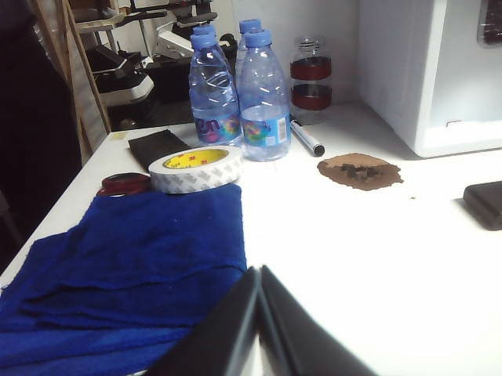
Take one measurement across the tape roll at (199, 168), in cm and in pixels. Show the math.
Real span ≈ 11.1 cm
Edges: (151, 178), (241, 160)
Span in pixels = sqrt((241 - 151)^2 + (178 - 160)^2) = 92 px
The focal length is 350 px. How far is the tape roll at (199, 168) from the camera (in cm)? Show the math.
Distance from the camera = focal length * real span / span in pixels = 350 * 11.1 / 92 = 42.2 cm
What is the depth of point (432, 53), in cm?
38.2
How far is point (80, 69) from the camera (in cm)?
222.9
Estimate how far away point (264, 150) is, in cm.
48.9
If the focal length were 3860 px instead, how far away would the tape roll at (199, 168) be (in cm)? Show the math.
Distance from the camera = focal length * real span / span in pixels = 3860 * 11.1 / 92 = 465.7 cm
